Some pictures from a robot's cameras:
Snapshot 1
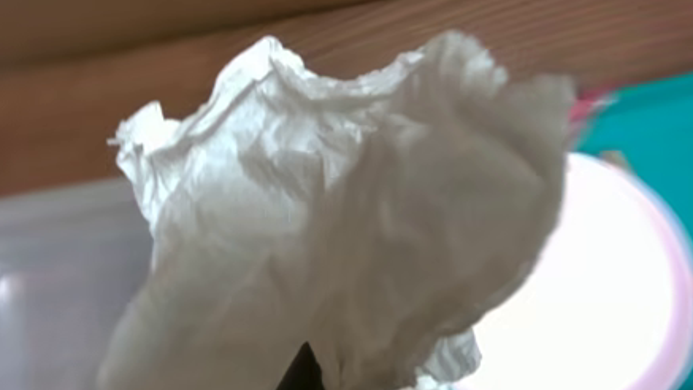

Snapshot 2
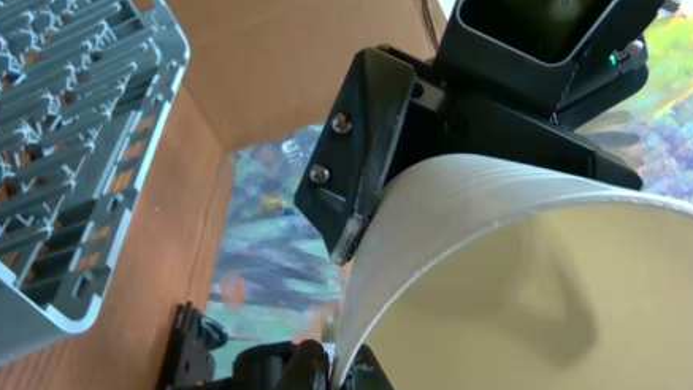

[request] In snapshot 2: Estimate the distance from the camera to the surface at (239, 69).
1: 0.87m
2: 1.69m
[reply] 1
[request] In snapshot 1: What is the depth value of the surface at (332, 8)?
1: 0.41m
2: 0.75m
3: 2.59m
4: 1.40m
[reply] 1
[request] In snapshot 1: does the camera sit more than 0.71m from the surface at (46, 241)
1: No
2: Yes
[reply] 1
